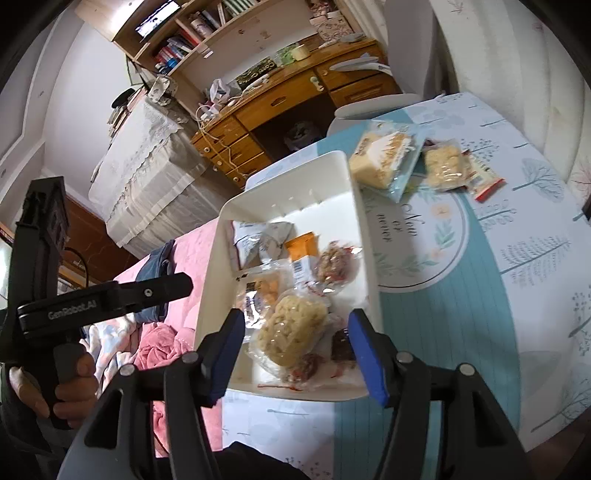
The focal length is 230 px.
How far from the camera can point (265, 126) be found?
4.338 feet

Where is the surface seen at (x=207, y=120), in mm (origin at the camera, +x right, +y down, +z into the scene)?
(-562, -842, 1157)

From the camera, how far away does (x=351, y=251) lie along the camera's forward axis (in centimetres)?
30.4

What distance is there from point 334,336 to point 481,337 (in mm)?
182

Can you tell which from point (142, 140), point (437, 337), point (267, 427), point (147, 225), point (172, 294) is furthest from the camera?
point (147, 225)

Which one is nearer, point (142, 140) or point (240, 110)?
point (240, 110)

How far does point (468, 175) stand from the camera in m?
0.243

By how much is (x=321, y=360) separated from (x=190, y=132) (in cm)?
155.5

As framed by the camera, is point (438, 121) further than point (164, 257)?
No

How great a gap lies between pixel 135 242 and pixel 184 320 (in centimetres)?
169.3

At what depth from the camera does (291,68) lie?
0.906 metres

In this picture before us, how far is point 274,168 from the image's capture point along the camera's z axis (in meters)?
0.547

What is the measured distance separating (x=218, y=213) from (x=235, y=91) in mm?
864

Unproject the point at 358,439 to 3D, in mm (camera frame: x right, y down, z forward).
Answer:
(73, 219, 192)

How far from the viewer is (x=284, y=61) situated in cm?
100.6

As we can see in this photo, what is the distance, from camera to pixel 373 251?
0.990ft

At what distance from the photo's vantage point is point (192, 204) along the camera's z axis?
4.787 ft

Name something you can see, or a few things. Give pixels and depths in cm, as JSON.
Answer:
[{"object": "tabletop", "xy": [480, 314], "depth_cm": 18.9}, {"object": "crumbly square pack", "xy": [445, 166], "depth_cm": 25.6}, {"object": "yellow cake pack", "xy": [380, 162], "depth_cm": 31.5}]
